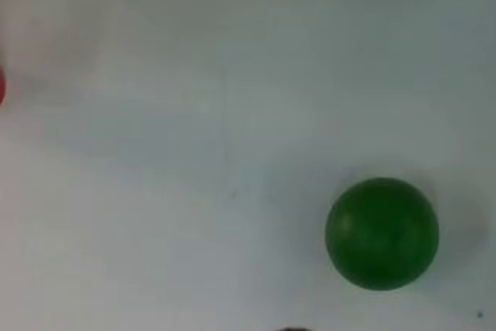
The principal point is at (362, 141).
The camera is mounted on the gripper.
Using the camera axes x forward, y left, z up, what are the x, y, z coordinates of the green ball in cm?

(35.1, -0.8, -3.3)

